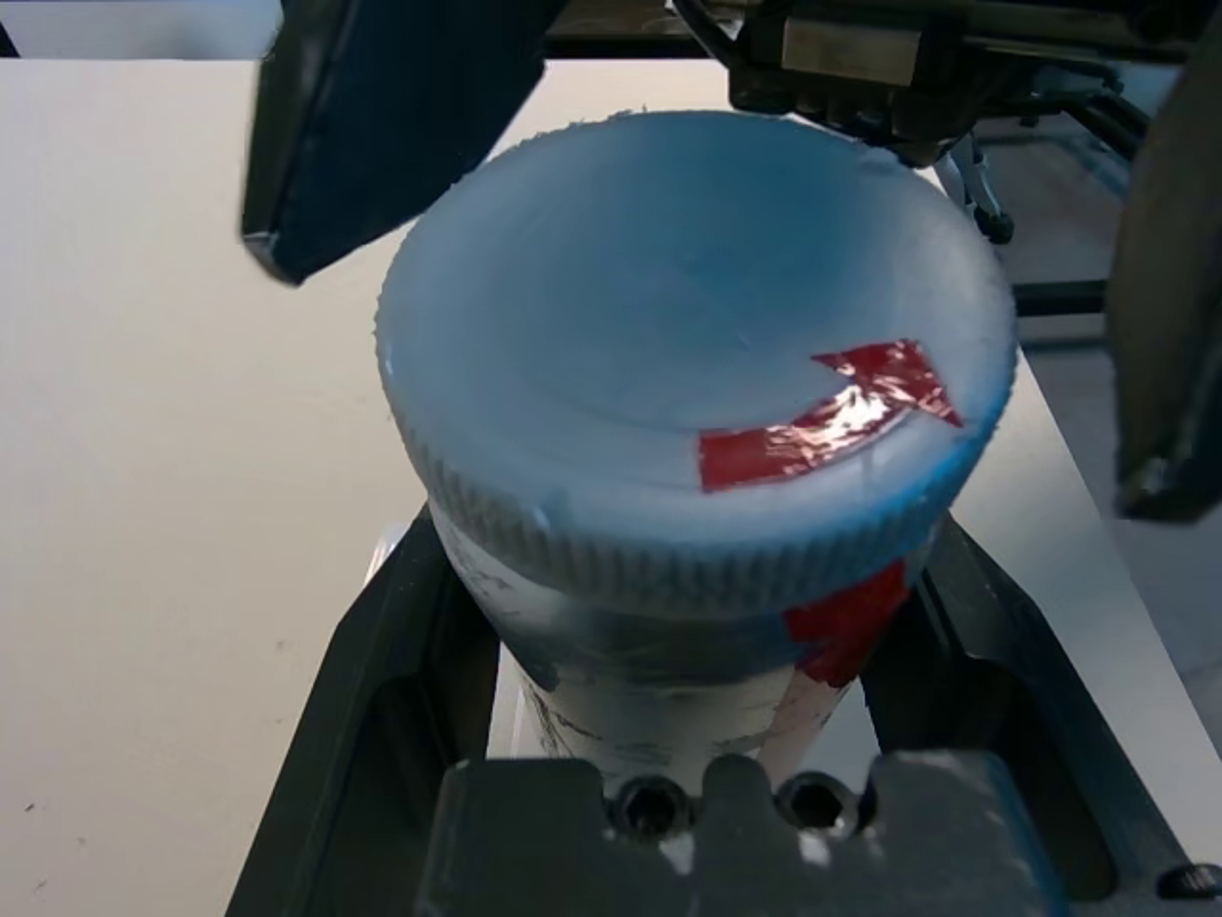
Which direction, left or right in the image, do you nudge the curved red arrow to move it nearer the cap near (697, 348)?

Left

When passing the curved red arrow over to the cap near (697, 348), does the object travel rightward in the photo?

No

